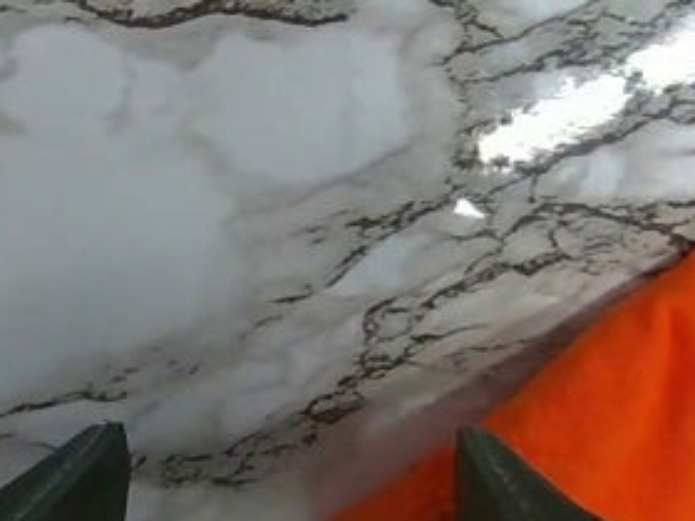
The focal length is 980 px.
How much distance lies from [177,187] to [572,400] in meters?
0.074

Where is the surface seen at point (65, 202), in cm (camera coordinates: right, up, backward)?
(-4.1, 0.8, -14.0)

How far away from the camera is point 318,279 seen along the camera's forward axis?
15.4 cm

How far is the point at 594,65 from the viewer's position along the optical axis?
0.507 ft

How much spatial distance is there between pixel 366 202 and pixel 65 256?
46 millimetres

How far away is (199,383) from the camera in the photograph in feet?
0.507

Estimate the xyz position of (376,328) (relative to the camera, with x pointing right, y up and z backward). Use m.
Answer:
(0.005, -0.011, -0.159)

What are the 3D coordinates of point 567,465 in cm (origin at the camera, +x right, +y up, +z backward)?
(3.7, -3.5, -16.5)

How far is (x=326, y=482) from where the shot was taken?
0.166 meters

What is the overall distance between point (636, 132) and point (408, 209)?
4.0 centimetres

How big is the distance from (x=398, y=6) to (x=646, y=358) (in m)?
0.072

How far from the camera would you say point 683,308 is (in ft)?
0.546

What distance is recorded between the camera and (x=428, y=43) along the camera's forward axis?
147 mm

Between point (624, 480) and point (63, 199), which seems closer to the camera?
point (63, 199)

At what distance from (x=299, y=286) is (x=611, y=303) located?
0.183ft

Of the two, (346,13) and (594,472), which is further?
(594,472)

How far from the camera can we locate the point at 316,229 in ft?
0.497

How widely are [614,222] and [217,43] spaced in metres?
0.072

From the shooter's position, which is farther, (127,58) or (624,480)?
(624,480)

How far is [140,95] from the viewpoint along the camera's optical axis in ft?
0.454

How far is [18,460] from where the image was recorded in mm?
151
